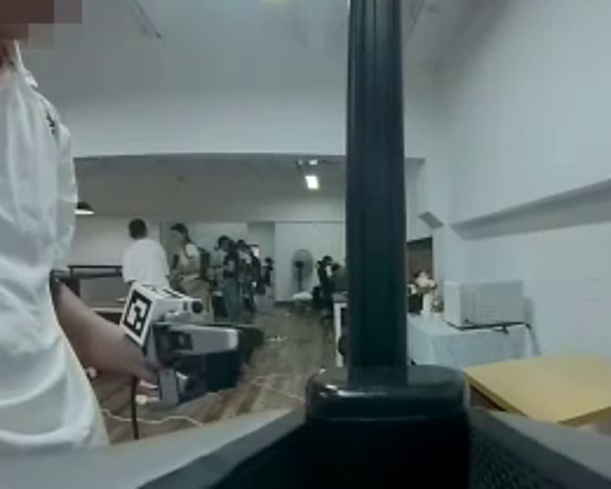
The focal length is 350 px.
Question: What's the camera depth reading for the surface at 280,116? Answer in feet. Round it.
Answer: 11

Question: How far back from the lens is the surface at 276,109? Answer in feet. Round it.
Answer: 11

Question: Where in the image do you see a tan table, and how far from the camera (in feet)? Answer "None" if you can't see it.
Answer: 572,386, 3 ft

